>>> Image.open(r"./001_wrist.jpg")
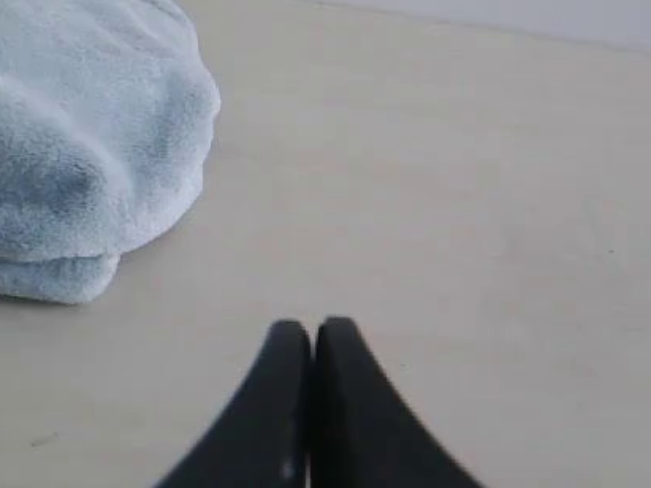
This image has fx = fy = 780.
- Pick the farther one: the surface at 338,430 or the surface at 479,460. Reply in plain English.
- Of the surface at 338,430 and the surface at 479,460, the one with the larger depth is the surface at 479,460.
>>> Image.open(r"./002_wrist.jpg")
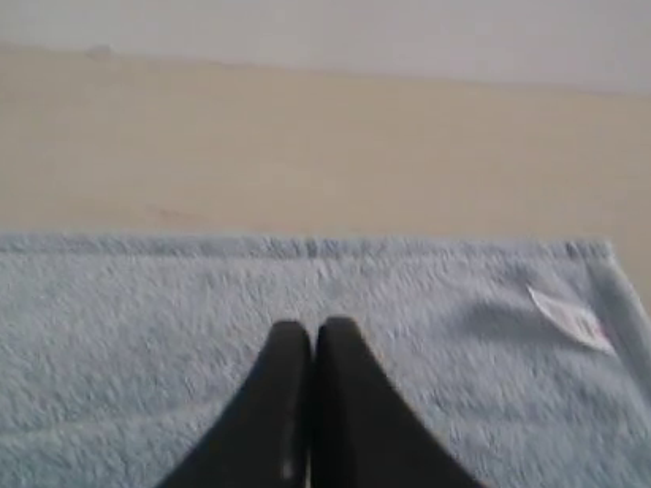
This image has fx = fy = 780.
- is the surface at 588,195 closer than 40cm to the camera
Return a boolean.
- false
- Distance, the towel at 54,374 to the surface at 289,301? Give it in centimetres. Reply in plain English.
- A straight line from the towel at 54,374 to the surface at 289,301 would be 11.9cm long.
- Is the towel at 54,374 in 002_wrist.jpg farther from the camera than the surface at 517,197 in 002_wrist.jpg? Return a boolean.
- false
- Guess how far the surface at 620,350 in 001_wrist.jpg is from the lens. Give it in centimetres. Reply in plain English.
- Along the camera's viewing axis, the surface at 620,350 in 001_wrist.jpg is 38.4cm out.
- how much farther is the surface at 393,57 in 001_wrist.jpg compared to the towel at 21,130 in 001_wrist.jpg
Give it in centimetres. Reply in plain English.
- Behind the towel at 21,130 in 001_wrist.jpg, at a greater camera distance, sits the surface at 393,57 in 001_wrist.jpg, by 27.7cm.
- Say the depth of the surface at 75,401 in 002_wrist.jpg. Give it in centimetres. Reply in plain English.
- The photo places the surface at 75,401 in 002_wrist.jpg at a depth of 35.4cm.
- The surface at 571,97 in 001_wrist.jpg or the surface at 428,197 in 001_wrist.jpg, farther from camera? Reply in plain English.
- Ranking the surface at 571,97 in 001_wrist.jpg and the surface at 428,197 in 001_wrist.jpg by depth, the farther comes out as the surface at 571,97 in 001_wrist.jpg.
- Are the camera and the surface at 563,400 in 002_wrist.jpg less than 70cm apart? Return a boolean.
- true
